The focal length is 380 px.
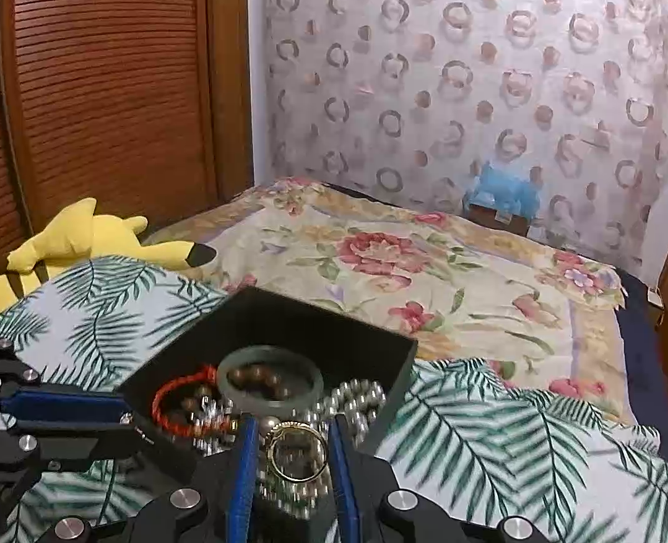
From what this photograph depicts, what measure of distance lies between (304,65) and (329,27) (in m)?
0.280

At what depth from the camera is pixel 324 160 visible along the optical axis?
2210mm

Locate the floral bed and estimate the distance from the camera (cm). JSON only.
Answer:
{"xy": [418, 269], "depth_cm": 102.7}

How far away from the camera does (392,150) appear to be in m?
2.003

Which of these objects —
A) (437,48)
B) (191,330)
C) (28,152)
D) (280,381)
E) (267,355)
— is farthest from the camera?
(437,48)

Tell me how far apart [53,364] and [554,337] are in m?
0.929

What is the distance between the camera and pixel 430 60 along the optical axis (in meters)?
1.701

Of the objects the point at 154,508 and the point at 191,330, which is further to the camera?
the point at 191,330

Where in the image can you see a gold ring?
(295, 455)

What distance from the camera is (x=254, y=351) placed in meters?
0.265

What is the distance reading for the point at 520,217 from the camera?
1682 millimetres

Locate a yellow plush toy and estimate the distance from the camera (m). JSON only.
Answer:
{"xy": [78, 249], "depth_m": 0.604}

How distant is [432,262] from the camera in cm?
106.0

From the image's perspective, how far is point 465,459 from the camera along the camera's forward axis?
206mm

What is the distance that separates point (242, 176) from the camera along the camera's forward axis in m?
2.327

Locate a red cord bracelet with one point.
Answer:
(171, 405)

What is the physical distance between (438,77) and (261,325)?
188.9 cm

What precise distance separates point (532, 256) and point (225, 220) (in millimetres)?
991

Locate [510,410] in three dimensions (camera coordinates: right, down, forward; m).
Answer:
(0.129, 0.093, 0.239)

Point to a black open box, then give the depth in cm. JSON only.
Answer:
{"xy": [343, 343], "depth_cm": 24.2}

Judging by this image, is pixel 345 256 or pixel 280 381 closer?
pixel 280 381

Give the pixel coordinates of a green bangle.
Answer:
[269, 379]

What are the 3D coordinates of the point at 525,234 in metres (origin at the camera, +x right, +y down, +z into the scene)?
(0.920, -0.207, 1.673)
